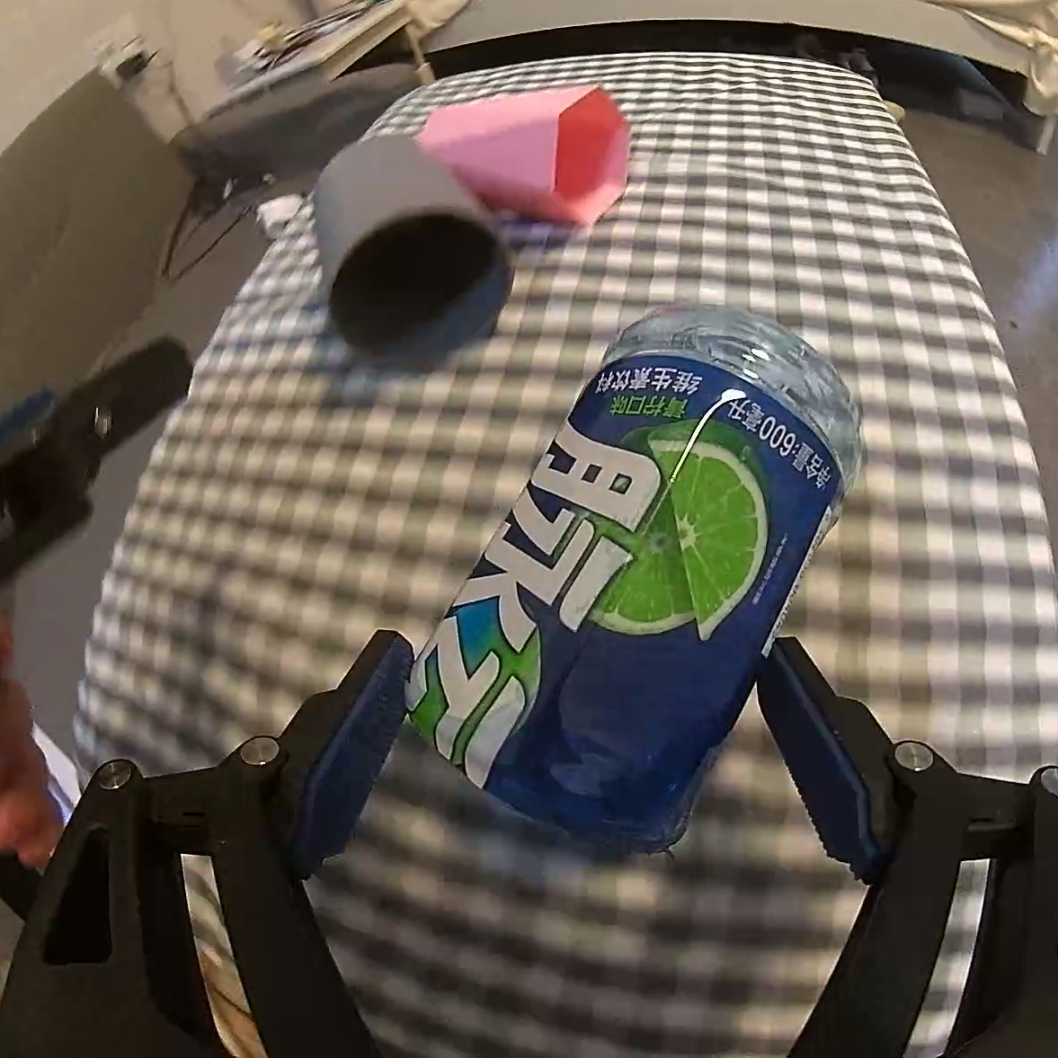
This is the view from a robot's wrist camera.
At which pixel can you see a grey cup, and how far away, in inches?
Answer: <409, 250>, 9 in
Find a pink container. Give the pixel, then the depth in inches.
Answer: <535, 151>, 8 in
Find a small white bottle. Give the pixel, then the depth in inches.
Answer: No small white bottle in view.
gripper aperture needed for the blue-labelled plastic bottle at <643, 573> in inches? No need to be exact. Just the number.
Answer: 2
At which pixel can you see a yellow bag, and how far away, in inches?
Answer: No yellow bag in view.
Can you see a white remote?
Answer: No.
